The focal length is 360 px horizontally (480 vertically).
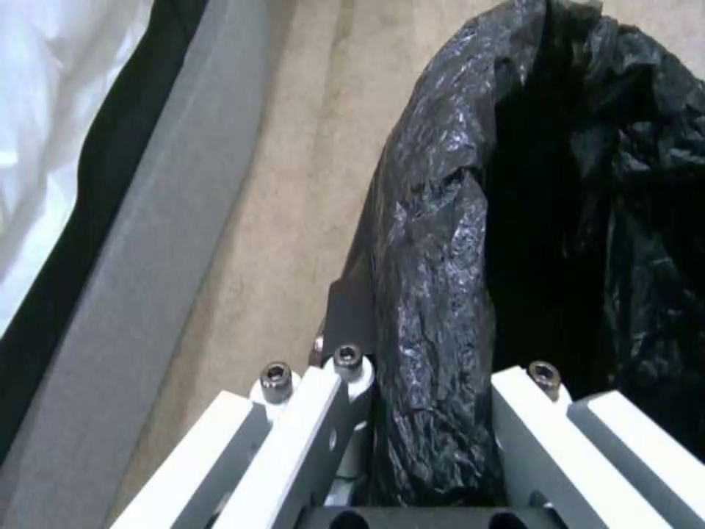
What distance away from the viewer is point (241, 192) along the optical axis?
668mm

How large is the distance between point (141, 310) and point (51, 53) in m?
0.248

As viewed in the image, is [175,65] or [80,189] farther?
[175,65]

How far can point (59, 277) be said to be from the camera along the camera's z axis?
34.1 centimetres

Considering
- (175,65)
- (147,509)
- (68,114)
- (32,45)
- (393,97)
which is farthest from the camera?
(393,97)

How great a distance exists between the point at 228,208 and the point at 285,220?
0.106 meters

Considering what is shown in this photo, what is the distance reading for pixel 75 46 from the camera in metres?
0.306

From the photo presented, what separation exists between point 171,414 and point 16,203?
307mm

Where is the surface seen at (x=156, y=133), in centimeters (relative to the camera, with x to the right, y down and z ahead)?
(-26.6, -13.4, 47.8)

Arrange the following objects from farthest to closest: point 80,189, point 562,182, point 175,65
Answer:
point 175,65
point 80,189
point 562,182

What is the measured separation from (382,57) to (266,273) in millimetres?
457

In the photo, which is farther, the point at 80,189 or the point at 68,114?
the point at 80,189

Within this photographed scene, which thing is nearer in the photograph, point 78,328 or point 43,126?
point 43,126

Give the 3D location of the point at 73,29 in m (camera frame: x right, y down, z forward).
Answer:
(-0.238, -0.150, 0.300)

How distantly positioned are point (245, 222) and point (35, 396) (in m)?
0.352

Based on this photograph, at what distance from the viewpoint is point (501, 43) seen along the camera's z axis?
0.431 feet

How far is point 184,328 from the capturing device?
0.558 metres

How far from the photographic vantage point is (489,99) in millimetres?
121

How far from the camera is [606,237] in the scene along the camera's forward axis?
183mm

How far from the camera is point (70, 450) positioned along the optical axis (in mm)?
382

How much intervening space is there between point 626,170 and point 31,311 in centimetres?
44.2

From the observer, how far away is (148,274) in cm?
46.6

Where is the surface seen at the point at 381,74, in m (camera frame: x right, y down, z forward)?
(0.057, -0.306, 0.764)
